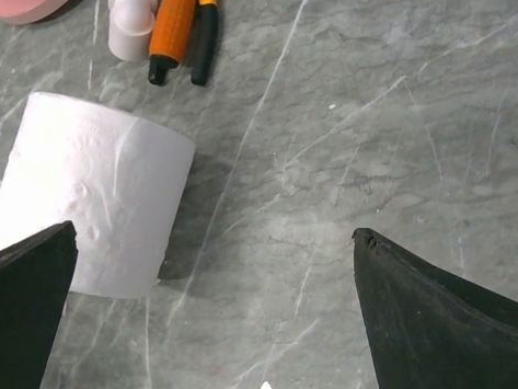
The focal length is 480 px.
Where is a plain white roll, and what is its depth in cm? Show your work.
Location: (99, 164)
Endpoints: (5, 169), (171, 226)
Size in the image = sqrt((171 - 5)^2 + (226 - 169)^2) = 176 px
Real size: about 10.2 cm
Depth = focal length * real size / size in the image = 480 * 10.2 / 176 = 27.8 cm
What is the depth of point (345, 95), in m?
0.304
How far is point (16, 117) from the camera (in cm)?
44.3
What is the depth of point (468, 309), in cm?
8.3
